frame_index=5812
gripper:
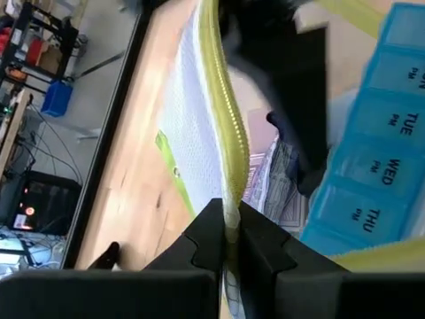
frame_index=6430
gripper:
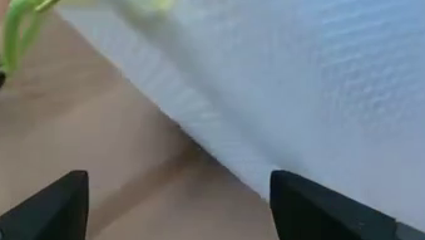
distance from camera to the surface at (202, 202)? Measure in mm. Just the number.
173
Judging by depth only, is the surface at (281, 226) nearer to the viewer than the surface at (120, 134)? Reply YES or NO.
YES
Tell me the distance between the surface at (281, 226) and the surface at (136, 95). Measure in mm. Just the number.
95
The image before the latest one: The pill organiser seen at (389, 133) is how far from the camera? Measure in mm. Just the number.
150
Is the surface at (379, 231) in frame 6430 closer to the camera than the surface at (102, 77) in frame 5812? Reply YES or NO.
YES
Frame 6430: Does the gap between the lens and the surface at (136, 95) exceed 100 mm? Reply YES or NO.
YES
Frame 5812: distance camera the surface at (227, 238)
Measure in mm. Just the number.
85
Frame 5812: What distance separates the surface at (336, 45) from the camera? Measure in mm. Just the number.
259
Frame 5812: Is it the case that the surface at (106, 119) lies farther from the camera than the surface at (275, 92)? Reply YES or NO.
YES
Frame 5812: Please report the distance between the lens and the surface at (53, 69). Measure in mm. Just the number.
4007
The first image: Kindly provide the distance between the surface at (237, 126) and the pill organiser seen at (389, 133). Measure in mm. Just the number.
97
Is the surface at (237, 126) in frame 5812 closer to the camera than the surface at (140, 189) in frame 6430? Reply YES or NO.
YES
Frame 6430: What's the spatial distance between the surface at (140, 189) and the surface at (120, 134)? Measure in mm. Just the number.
23
